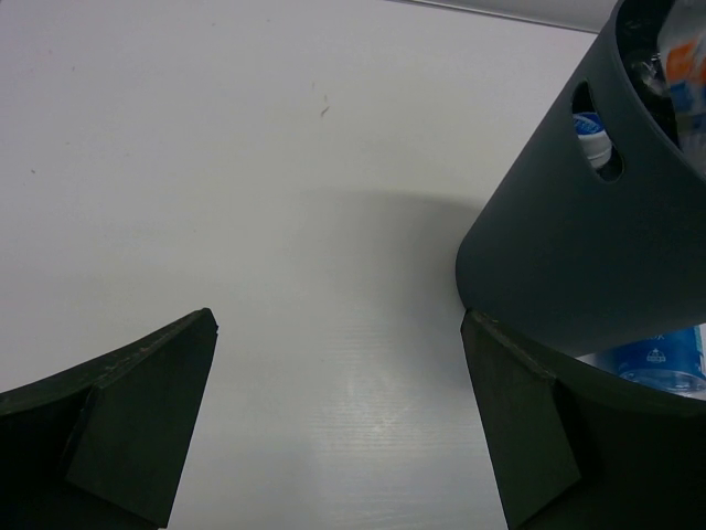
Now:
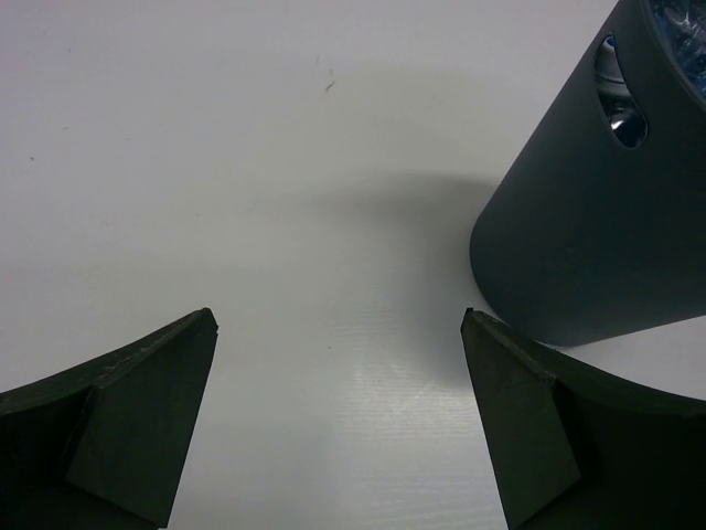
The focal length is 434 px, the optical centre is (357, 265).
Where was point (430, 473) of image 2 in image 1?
[419, 482]
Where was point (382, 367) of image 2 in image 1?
[373, 379]
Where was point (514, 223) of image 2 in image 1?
[499, 244]
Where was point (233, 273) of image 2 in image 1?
[229, 287]
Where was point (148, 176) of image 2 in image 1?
[147, 191]
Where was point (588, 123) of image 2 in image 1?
[568, 156]
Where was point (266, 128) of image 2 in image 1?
[262, 148]
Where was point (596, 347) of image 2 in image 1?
hidden
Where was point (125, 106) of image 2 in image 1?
[124, 123]
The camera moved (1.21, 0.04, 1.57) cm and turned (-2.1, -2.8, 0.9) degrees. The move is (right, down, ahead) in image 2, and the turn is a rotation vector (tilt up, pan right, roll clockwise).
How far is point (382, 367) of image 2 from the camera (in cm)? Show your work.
Same point in image 1: (373, 379)
Lens distortion: small
With the camera's turn undone = (373, 379) rotated by (2.1, 2.8, -0.9) degrees = (396, 362)
Disparity in x = 396 - 382 = 14 px
Pixels from centre = 396 - 357 = 39 px
Depth = (focal length × move right - pixels from centre × move ahead) / disparity = (434 × 1.21 - 39 × 1.57) / 14 = (525.14 - 61.23) / 14 = 463.91 / 14 = 33.1 cm
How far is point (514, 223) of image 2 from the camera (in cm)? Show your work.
Same point in image 1: (499, 244)
Lens distortion: small
With the camera's turn undone = (499, 244) rotated by (2.1, 2.8, -0.9) degrees = (523, 225)
Disparity in x = 523 - 514 = 9 px, too small to triangulate
Depth by eye ≈ 30.4 cm
